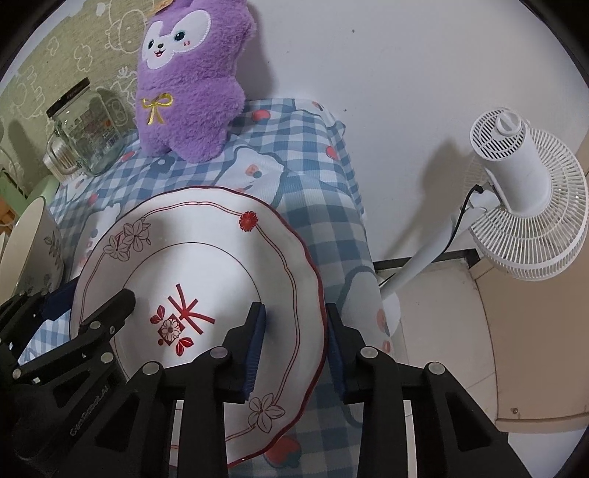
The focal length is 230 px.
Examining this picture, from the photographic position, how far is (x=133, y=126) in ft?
0.82

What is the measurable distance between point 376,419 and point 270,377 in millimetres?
67

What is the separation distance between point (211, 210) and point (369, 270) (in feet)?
0.37

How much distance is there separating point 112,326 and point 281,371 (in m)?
0.10

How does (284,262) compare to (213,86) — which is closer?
(284,262)

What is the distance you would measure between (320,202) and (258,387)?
5.01 inches

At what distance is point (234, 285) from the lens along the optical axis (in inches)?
5.40

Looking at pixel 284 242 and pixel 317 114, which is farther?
pixel 317 114

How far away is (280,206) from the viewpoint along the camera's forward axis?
0.534 ft

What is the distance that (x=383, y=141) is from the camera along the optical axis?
350mm

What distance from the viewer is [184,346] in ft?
0.40

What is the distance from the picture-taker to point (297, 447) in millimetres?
96

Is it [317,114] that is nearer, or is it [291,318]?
[291,318]

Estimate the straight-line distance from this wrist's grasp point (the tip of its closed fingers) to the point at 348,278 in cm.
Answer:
4.0

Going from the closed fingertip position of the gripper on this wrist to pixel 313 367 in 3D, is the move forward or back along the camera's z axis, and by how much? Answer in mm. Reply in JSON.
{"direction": "back", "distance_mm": 37}

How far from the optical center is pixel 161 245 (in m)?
0.15

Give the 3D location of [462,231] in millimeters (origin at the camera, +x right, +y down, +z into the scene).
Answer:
(305, -39, 321)

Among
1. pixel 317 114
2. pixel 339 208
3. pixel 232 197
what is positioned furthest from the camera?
pixel 317 114

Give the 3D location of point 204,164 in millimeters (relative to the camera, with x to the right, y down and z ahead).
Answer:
(-89, -88, 203)

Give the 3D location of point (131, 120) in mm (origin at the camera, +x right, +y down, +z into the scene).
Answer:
(-251, -207, 241)

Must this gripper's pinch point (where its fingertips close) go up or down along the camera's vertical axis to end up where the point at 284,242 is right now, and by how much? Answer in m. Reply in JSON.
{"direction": "up", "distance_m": 0.042}

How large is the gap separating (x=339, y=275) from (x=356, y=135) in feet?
1.00

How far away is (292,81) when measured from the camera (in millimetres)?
246

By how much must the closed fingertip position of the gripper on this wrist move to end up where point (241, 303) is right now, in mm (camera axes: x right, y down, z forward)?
(-32, -6, 3)

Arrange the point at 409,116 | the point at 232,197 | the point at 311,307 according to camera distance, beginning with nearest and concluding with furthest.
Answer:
the point at 311,307, the point at 232,197, the point at 409,116

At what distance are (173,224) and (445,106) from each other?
17.40 inches

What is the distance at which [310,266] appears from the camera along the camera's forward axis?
0.377 feet
